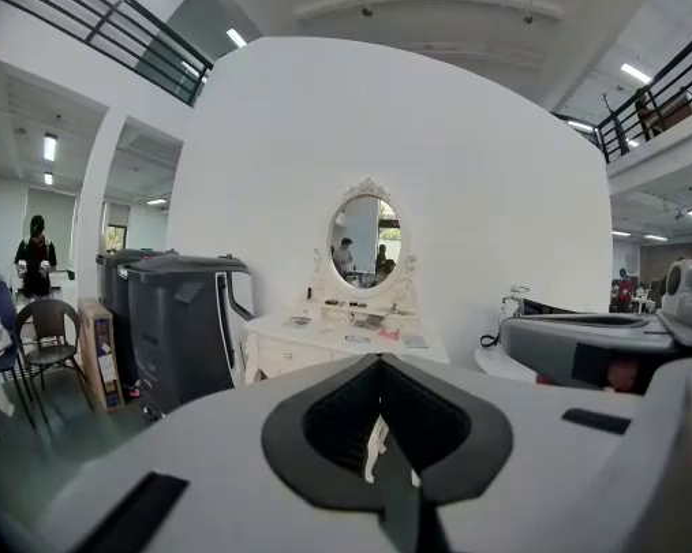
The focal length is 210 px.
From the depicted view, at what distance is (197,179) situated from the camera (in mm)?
1699

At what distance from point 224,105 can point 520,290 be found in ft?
9.18

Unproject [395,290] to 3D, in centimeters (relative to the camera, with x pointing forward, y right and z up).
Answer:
(114.8, 27.7, -8.0)

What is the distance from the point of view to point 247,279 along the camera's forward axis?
4.178ft

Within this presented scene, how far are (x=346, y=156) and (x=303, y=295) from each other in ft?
3.02

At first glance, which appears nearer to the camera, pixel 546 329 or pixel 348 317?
pixel 546 329

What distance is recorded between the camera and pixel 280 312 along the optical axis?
124.9 cm

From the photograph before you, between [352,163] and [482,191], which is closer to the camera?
[482,191]

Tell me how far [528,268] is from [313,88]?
1.99 metres

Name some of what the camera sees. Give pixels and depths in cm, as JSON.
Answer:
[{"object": "dressing table", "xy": [341, 332], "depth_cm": 101.1}]

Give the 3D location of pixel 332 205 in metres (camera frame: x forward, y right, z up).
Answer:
(1.234, -0.091, 0.437)

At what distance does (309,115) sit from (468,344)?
1876 millimetres

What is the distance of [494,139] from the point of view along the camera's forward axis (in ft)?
2.94

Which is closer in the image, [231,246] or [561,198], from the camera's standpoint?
[561,198]

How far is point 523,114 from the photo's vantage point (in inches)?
31.90

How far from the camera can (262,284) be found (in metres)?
1.44

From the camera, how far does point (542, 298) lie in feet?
2.96

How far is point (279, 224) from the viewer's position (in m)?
1.37
